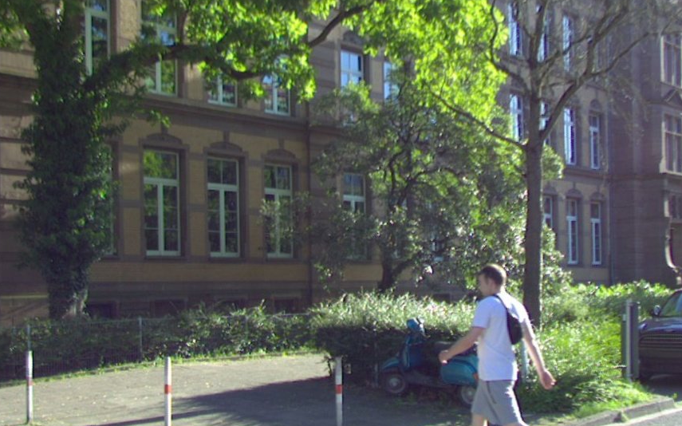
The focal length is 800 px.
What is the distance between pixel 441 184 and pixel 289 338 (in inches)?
472

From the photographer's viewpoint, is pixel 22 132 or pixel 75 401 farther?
pixel 22 132

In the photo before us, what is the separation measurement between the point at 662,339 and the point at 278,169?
1579 centimetres

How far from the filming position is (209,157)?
25200mm

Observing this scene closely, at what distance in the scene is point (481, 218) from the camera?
84.1ft

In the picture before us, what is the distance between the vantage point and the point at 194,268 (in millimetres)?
22902

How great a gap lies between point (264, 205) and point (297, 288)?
11.5 feet

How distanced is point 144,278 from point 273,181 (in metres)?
5.88

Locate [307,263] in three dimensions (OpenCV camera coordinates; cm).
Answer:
(-115, 163, 2609)

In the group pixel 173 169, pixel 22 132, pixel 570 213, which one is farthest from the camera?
pixel 570 213

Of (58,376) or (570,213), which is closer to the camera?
(58,376)

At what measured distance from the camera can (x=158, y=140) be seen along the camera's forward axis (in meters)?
22.4

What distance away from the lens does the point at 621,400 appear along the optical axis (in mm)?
9772

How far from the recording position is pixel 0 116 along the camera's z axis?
19.1 m

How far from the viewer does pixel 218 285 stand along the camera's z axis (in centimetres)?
2341

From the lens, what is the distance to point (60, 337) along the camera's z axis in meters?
13.1

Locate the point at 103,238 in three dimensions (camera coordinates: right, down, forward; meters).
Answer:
(-4.93, 0.51, 16.10)

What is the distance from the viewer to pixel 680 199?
4251 centimetres

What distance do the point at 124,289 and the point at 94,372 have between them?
8.09 m

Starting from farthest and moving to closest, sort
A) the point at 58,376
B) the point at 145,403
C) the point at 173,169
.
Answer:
1. the point at 173,169
2. the point at 58,376
3. the point at 145,403

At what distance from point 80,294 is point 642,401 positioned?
11210mm

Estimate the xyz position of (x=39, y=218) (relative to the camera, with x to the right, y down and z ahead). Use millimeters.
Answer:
(-6196, 108, 15869)

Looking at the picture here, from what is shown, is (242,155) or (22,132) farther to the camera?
(242,155)
